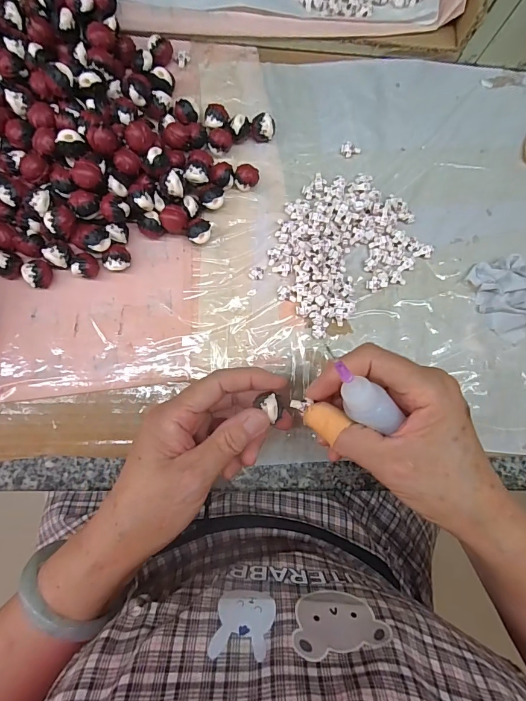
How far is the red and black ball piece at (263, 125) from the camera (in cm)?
31.3
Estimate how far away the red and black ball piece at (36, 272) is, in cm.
28.0
